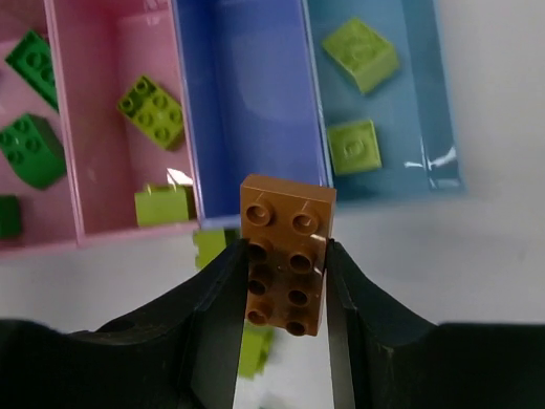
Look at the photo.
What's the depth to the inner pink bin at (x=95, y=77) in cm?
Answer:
28.5cm
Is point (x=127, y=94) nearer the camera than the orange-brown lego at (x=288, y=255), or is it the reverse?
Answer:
the orange-brown lego at (x=288, y=255)
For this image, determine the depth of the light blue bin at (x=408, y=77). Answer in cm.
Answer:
28.5cm
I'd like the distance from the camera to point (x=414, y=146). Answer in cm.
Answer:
28.5cm
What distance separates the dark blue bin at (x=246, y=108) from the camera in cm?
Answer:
30.3cm
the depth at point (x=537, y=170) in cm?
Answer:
27.6cm
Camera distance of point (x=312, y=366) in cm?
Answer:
30.1cm
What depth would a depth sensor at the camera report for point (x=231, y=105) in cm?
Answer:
30.5cm
